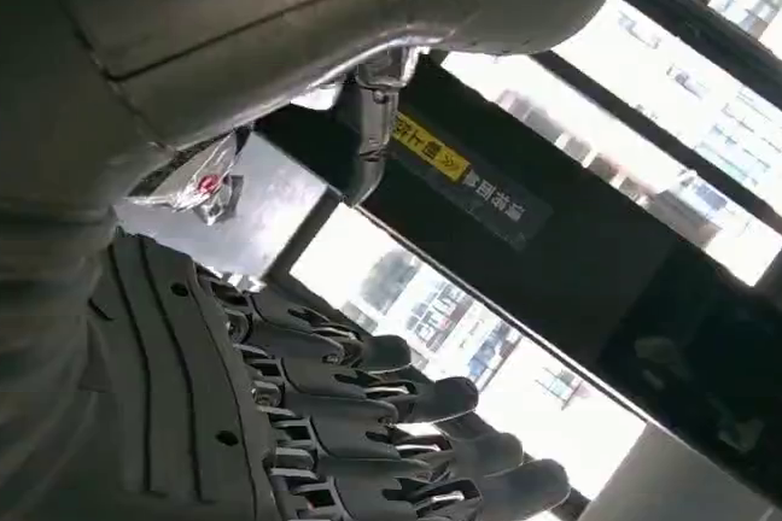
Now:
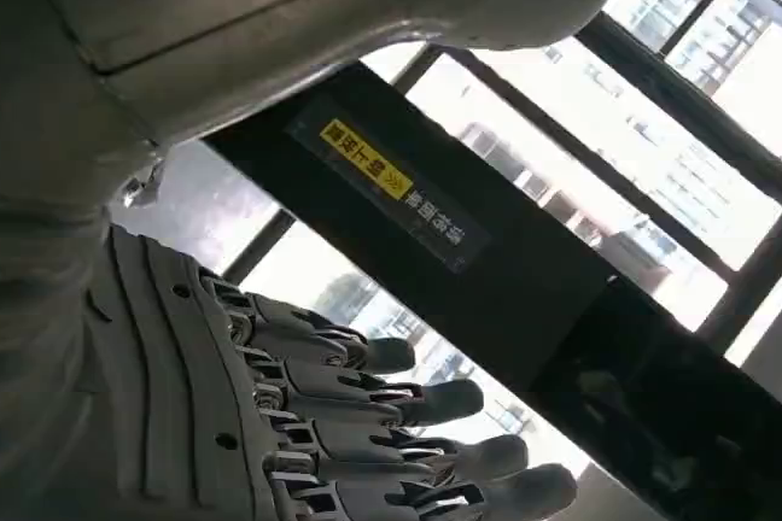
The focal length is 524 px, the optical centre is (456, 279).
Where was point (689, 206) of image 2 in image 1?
[738, 158]
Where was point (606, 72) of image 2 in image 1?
[642, 23]
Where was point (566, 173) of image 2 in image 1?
[606, 133]
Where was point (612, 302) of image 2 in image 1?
[676, 267]
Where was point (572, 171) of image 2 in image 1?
[612, 131]
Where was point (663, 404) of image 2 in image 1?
[729, 366]
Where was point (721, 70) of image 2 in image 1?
[768, 8]
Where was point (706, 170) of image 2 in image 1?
[756, 118]
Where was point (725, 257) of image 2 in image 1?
[780, 209]
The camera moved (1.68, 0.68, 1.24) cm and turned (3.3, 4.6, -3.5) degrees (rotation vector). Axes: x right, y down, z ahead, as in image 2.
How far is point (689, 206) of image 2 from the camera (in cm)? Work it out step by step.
Same point in image 1: (738, 158)
Lens distortion: small
With the camera's turn undone = (738, 158) rotated by (-3.3, -4.6, 3.5) degrees = (689, 209)
Disparity in y = 209 - 206 = 3 px, too small to triangulate
Depth by eye: about 266.1 cm
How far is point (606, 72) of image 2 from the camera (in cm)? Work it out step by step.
Same point in image 1: (642, 23)
Lens distortion: small
With the camera's turn undone = (642, 23) rotated by (-3.3, -4.6, 3.5) degrees = (605, 75)
Disparity in y = 75 - 72 = 3 px, too small to triangulate
Depth by eye: about 273.9 cm
